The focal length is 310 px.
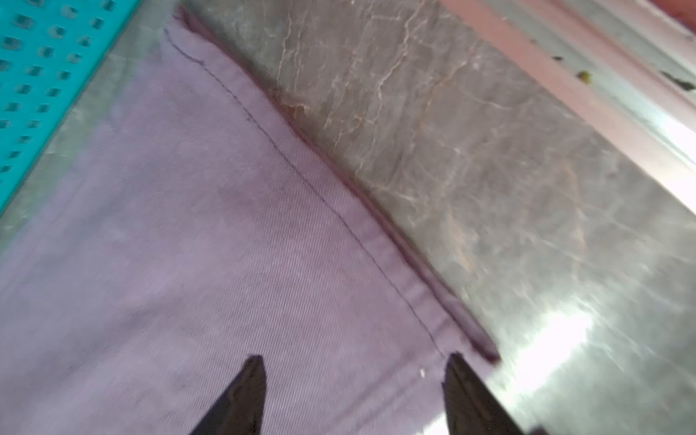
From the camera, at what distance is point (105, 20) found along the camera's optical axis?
0.15 metres

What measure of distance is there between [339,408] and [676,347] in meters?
0.14

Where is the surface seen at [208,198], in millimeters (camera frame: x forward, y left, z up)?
(167, 74, 10)

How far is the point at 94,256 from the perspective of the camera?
18.8 cm

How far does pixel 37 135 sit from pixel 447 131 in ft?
0.72

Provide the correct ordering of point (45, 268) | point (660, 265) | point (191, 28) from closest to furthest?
point (660, 265)
point (191, 28)
point (45, 268)

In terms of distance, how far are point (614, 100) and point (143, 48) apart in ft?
0.79

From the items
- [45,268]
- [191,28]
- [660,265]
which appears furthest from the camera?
[45,268]

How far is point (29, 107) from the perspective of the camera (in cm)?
15.6

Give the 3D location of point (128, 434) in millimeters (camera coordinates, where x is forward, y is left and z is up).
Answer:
(191, 128, -118)

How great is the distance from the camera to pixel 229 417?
73 mm

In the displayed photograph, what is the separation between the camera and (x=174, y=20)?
0.16 meters

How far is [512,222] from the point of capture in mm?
134

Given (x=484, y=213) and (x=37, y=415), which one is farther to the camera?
(x=37, y=415)

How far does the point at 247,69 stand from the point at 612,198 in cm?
17.3

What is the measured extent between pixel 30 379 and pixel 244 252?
175mm

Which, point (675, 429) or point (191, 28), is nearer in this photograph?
point (675, 429)

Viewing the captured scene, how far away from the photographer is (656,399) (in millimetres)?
127

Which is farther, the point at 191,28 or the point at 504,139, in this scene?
the point at 191,28

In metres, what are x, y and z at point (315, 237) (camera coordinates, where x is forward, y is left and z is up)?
(0.155, 0.016, -0.009)

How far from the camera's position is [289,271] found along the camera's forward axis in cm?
15.9

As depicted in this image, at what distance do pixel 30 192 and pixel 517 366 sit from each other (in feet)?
0.95

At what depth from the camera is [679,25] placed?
0.14 metres
